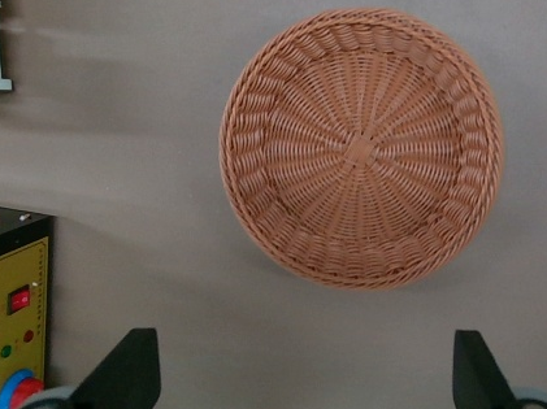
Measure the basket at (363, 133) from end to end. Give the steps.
Real size ≈ 29.0 cm
Edge pixels: (220, 149), (502, 149)
Size in the image = 502 - 220 = 282 px
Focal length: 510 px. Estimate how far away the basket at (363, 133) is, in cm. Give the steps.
Depth = focal length × real size / size in the image = 510 × 29.0 / 282 = 52.4 cm
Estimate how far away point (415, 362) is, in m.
0.607
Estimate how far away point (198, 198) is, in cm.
59.7
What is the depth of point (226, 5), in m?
0.559
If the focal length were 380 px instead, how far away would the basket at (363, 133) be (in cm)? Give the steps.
Depth = focal length × real size / size in the image = 380 × 29.0 / 282 = 39.1 cm
